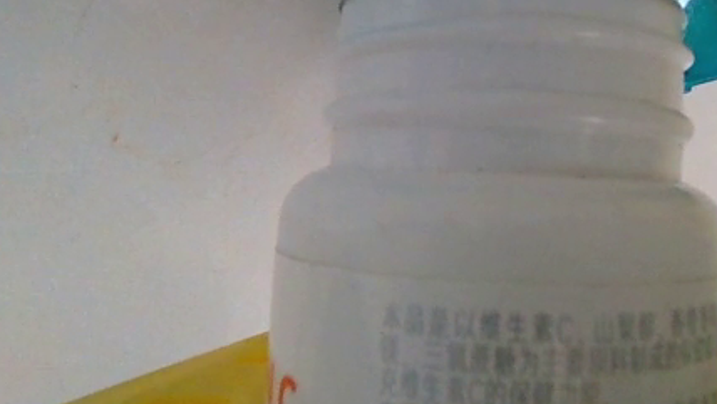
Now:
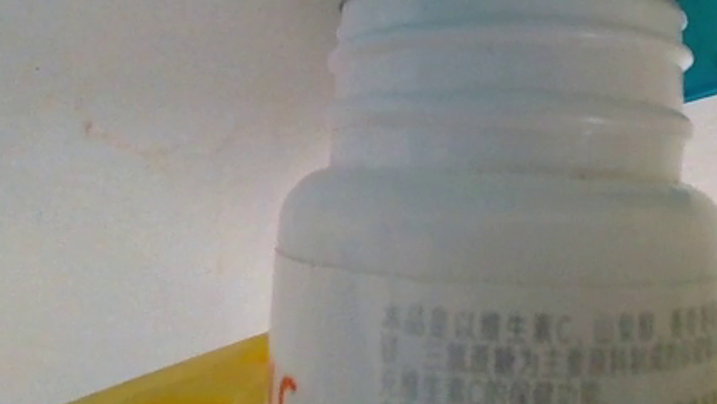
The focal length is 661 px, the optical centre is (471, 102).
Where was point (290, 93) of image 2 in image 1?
[291, 105]
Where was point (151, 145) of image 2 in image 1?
[168, 153]
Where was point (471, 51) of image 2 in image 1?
moved
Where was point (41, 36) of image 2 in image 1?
[81, 57]
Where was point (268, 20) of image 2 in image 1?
[274, 43]
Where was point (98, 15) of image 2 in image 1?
[131, 39]
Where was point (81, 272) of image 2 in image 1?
[95, 276]
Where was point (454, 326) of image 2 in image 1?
moved
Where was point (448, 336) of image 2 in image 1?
moved
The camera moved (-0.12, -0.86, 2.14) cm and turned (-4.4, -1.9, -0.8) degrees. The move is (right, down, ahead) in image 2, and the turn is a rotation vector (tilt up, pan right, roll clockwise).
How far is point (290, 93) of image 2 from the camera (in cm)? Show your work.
In image 1: (291, 105)
Lens distortion: small
Without the rotation = (291, 105) rotated by (4.4, 1.9, 0.8) degrees = (314, 52)
Shift in y = 52 - 93 = -41 px
Pixels from centre = 52 - 102 = -50 px
Depth = (focal length · move down - pixels from centre · move ahead) / shift = (661 · (-0.86) - (-50) · 2.14) / (-41) = (-568.46 - (-107)) / (-41) = -461.46 / (-41) = 11.3 cm
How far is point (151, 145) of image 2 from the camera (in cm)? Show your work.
In image 1: (168, 153)
Lens distortion: small
Without the rotation = (168, 153) rotated by (4.4, 1.9, 0.8) degrees = (195, 98)
Shift in y = 98 - 145 = -47 px
Pixels from centre = 98 - 102 = -4 px
Depth = (focal length · move down - pixels from centre · move ahead) / shift = (661 · (-0.86) - (-4) · 2.14) / (-47) = (-568.46 - (-8.56)) / (-47) = -559.9 / (-47) = 11.9 cm
